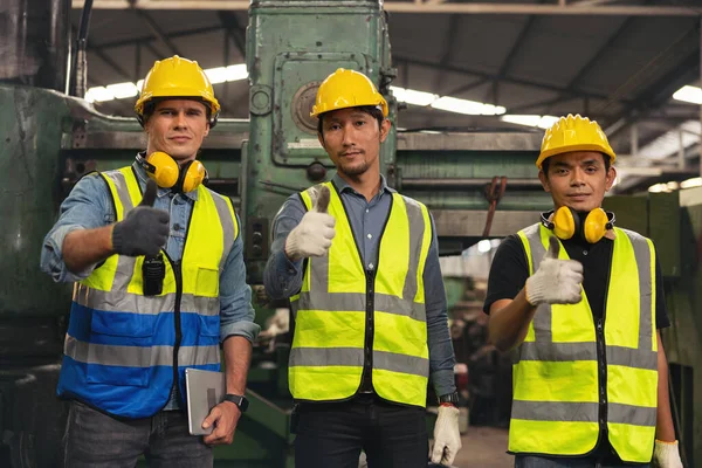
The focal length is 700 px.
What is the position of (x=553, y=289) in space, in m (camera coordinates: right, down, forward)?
(0.45, 0.12, 1.56)

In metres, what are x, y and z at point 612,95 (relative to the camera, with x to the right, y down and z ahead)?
(3.44, -1.82, 9.27)

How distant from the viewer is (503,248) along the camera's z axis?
6.06 feet

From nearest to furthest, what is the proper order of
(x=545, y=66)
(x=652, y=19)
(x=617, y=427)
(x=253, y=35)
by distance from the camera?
1. (x=617, y=427)
2. (x=253, y=35)
3. (x=652, y=19)
4. (x=545, y=66)

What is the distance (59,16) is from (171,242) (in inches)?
78.7

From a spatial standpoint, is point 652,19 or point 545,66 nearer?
point 652,19

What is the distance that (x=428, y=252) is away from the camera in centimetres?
193

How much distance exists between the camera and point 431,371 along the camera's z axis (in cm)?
197

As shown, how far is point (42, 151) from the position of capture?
3.04m

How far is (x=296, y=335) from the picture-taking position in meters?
1.84

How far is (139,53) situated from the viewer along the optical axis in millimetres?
9547

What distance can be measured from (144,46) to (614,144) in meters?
7.25

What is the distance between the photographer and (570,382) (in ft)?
5.69

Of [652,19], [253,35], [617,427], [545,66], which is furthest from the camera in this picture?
[545,66]

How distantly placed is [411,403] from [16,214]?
6.50 feet

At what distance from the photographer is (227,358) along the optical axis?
1.79m

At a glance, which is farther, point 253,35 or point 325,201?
point 253,35

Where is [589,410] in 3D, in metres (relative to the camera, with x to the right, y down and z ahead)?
(0.58, 0.43, 1.71)

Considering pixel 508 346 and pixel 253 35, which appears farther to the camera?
pixel 253 35

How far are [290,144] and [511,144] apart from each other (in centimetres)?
99

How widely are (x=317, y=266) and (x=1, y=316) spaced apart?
169 cm

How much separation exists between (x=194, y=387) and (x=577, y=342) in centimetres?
93

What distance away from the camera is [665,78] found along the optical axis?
8.89 m
